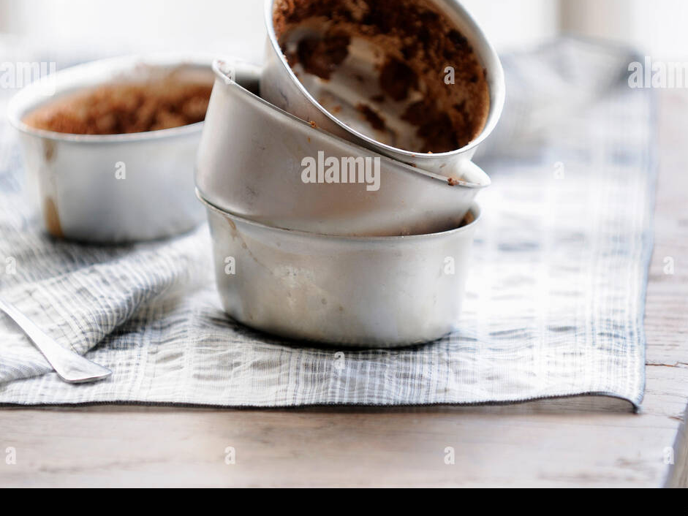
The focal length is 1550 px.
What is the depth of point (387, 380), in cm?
41.9
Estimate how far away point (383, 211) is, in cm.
42.2
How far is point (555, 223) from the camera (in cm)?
53.3
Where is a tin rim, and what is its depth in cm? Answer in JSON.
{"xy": [346, 237], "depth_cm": 41.9}
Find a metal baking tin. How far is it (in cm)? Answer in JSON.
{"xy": [312, 172], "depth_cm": 41.7}
